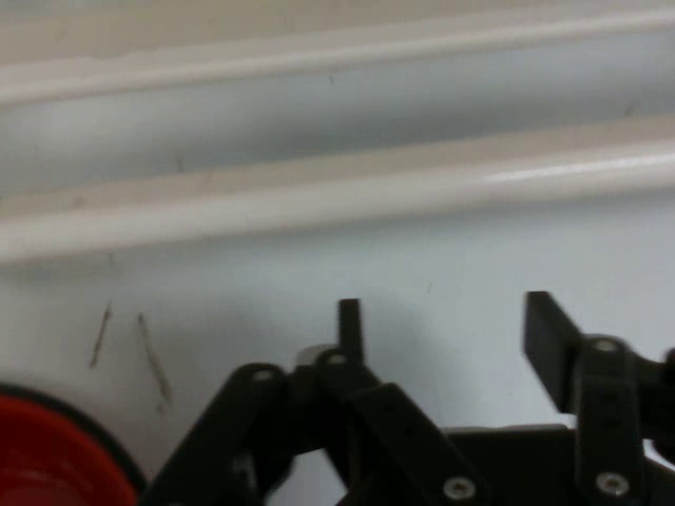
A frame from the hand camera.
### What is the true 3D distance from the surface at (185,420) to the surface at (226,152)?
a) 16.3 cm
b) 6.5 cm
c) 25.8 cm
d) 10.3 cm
d

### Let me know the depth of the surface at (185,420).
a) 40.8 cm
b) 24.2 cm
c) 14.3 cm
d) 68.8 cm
b

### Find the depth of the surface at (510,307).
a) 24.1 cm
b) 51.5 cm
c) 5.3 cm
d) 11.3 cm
a

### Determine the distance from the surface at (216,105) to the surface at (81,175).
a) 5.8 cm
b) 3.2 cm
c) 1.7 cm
a

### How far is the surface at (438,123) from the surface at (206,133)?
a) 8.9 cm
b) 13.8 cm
a

